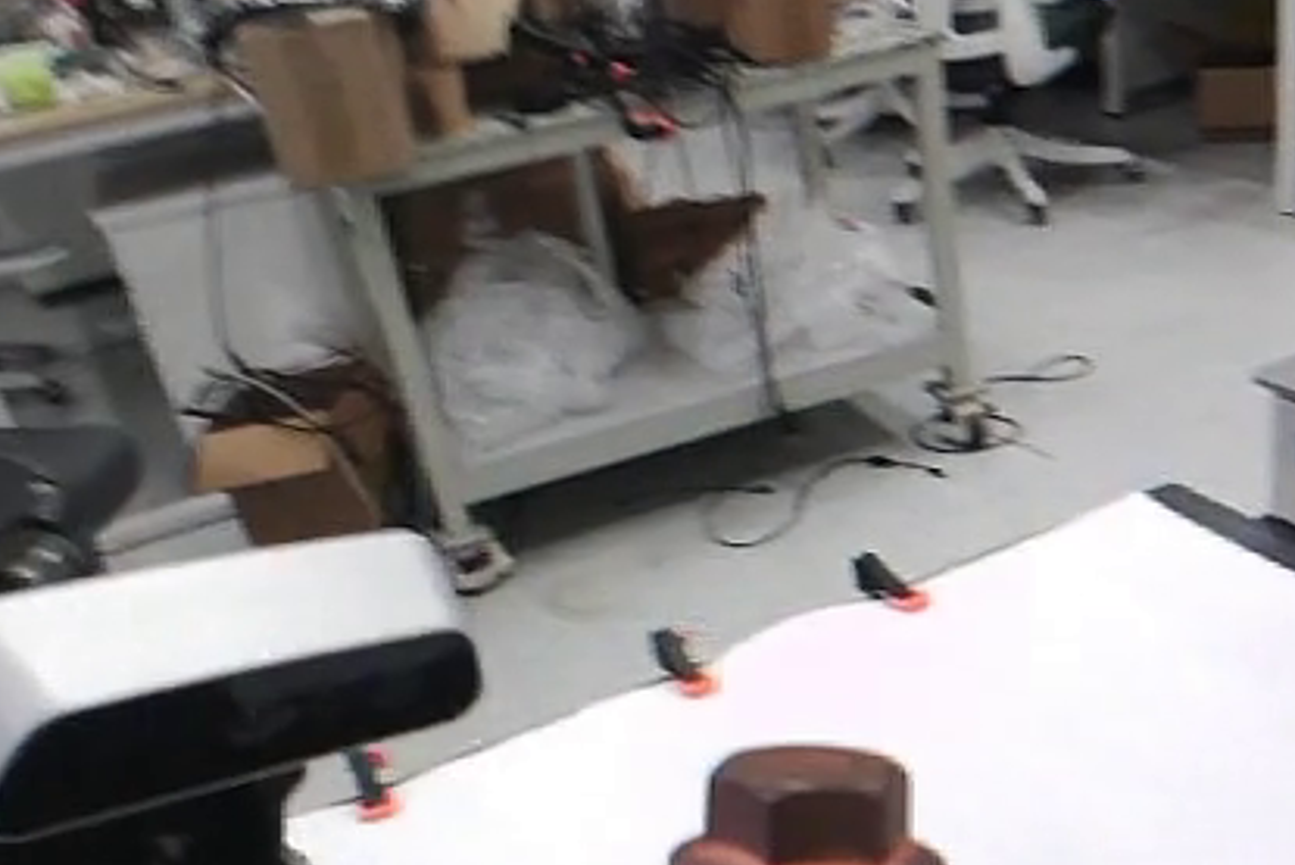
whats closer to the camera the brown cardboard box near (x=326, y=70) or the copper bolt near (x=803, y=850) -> the copper bolt
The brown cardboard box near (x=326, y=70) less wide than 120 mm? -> nope
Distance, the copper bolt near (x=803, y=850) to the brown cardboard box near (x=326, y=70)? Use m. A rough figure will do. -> roughly 2.05 m
